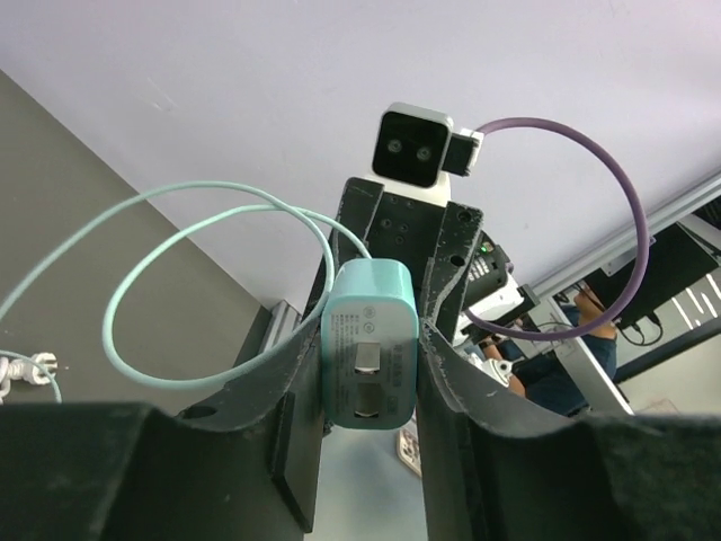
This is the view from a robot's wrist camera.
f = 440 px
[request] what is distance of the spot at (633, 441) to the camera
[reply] I'd say 3 cm.
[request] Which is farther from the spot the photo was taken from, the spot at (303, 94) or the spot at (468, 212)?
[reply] Looks like the spot at (303, 94).
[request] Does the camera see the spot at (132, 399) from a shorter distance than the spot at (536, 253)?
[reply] yep
